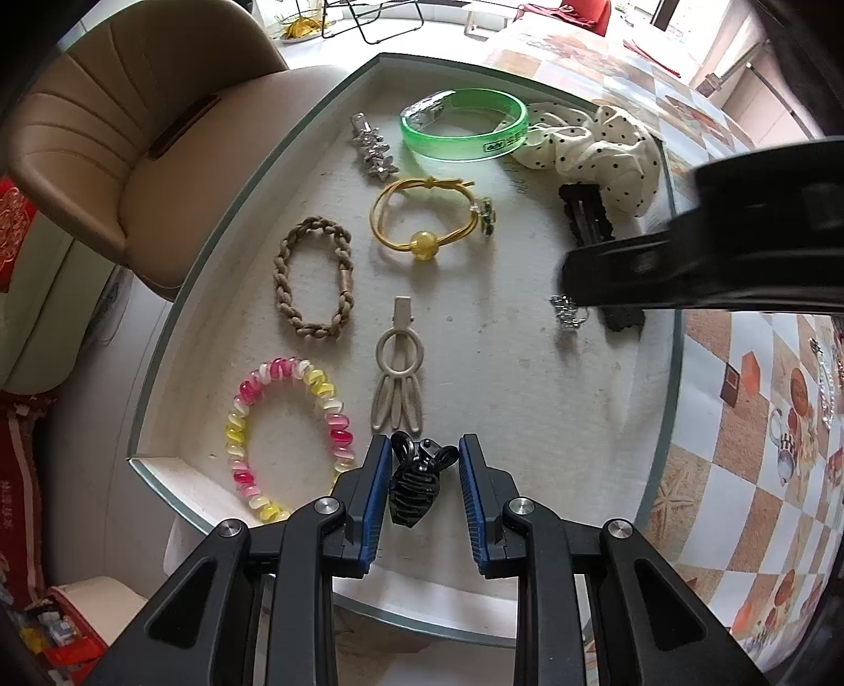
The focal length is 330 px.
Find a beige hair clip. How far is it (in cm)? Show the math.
Pixel: (396, 369)
Opposite edges: (396, 430), (398, 296)
Span in the image = sqrt((398 - 396)^2 + (430 - 296)^2) = 134 px
True span: about 5.4 cm
Depth = focal length * true span / span in the image = 330 * 5.4 / 134 = 13.3 cm
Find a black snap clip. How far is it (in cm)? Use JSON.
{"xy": [586, 213], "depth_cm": 14.3}
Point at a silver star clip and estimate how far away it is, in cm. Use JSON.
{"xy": [372, 150], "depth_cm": 15.6}
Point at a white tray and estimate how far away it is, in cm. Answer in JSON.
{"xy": [527, 380], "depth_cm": 13.5}
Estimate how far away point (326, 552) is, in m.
0.07
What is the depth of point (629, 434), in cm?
12.8
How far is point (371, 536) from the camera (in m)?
0.07
